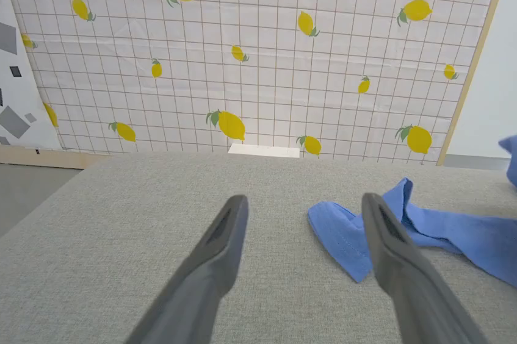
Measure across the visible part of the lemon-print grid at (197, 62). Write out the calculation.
True span ≈ 126.1 cm
Opposite edges: (30, 57), (466, 72)
Span in the image = √((466 - 30)² + (72 - 57)²) = 436 px
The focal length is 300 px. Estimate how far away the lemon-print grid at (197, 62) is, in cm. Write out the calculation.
Distance from the camera = focal length × true span / span in the image = 300 × 126.1 / 436 = 86.8 cm
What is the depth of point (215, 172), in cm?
39.8
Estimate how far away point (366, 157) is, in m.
1.01
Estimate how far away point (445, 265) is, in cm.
26.4
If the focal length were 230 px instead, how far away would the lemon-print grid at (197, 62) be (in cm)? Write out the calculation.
Distance from the camera = focal length × true span / span in the image = 230 × 126.1 / 436 = 66.5 cm
